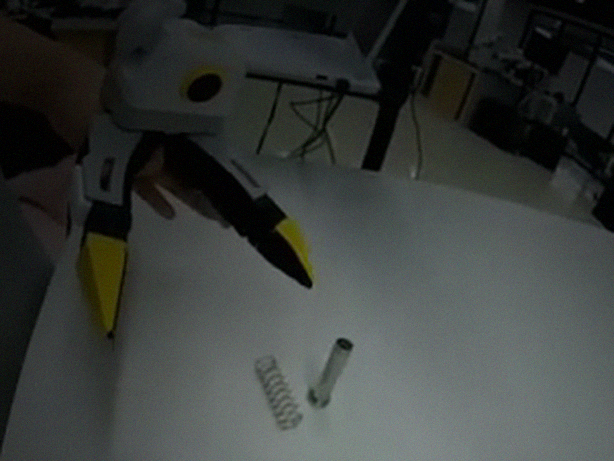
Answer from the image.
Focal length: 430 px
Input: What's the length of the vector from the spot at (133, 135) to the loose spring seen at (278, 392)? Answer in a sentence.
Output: It's about 19.0 cm.
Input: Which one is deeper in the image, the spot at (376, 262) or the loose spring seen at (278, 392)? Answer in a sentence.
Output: The farther one is the spot at (376, 262).
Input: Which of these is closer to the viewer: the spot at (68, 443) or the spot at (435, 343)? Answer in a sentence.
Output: The spot at (68, 443) is in front.
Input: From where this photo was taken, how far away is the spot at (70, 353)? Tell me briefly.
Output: 25.7 cm or so.
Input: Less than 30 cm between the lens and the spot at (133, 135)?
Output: Yes
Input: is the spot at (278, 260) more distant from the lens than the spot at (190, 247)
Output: No
